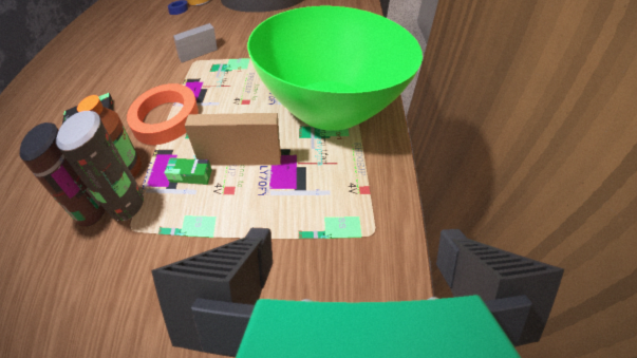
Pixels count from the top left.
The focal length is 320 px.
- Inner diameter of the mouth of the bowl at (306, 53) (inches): 9
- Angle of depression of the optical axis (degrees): 53
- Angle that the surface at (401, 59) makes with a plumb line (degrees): 23
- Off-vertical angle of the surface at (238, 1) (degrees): 7
